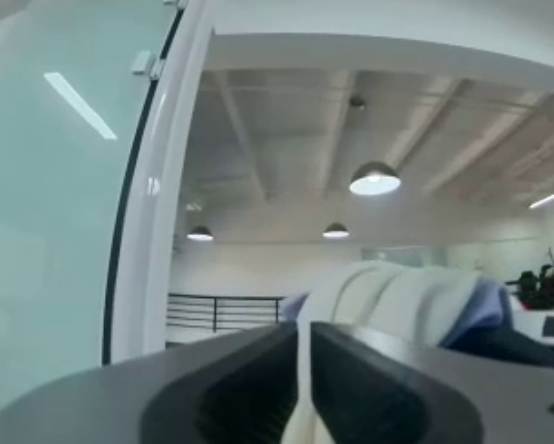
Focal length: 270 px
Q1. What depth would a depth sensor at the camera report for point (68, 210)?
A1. About 0.594 m from the camera.

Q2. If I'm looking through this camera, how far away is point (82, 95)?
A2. Point (82, 95) sits about 0.671 m away.

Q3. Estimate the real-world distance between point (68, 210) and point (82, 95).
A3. Somewhere around 0.346 m.

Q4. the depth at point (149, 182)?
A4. Approximately 0.633 m.

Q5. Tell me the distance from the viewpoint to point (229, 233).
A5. Looks like 5.821 m.

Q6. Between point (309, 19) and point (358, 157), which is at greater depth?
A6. Point (358, 157) is the farther one.

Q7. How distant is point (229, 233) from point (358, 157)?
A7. Estimated: 3.065 m.

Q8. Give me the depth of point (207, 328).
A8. 5.562 m or so.

